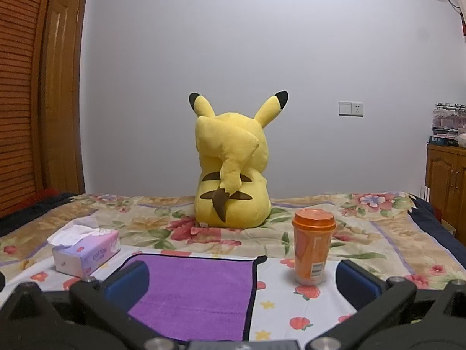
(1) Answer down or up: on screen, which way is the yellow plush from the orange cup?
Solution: up
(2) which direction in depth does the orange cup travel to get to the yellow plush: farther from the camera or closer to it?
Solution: farther
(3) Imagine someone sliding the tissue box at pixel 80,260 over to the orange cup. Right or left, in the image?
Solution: right
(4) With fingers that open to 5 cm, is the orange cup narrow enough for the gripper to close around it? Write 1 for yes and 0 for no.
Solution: 0
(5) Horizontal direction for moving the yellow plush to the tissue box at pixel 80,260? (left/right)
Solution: left
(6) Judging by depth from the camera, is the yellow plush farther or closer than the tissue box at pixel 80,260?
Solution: farther
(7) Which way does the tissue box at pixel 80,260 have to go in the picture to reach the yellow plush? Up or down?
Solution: up
